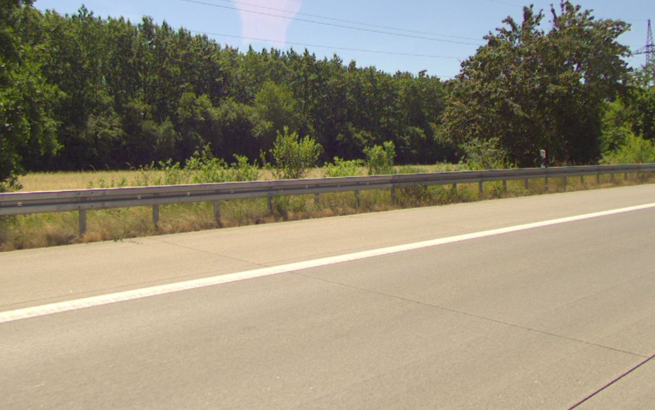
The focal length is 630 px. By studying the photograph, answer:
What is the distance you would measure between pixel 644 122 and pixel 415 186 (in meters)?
34.8

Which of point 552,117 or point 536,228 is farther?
point 552,117

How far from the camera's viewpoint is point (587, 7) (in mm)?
32357

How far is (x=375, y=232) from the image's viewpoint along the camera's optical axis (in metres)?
10.3

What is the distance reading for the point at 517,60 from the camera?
29671 millimetres

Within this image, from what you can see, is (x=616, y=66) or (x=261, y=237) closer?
(x=261, y=237)

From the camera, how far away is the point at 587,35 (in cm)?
3253

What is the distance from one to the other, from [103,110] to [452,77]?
1919 inches

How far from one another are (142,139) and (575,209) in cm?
6493

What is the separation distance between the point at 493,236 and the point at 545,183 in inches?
463

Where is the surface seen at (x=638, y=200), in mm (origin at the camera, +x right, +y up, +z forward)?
(7494, 154, 16461)

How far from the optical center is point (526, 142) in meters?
29.8

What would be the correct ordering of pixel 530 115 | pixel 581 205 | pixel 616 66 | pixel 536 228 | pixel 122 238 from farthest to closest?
pixel 616 66, pixel 530 115, pixel 581 205, pixel 536 228, pixel 122 238

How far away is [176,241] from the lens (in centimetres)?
894

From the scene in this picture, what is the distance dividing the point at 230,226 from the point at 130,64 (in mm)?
71517

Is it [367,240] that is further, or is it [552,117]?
[552,117]

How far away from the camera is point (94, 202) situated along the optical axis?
9.41 metres

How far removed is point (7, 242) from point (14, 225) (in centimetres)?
77

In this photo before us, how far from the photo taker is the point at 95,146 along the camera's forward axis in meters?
68.2

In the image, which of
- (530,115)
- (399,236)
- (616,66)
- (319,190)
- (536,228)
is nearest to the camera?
(399,236)

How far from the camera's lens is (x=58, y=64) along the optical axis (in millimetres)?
71493

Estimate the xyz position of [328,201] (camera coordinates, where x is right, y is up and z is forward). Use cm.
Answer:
(-1, 8, 1348)

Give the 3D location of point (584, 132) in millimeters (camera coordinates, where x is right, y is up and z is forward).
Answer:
(12225, 3458, 31877)
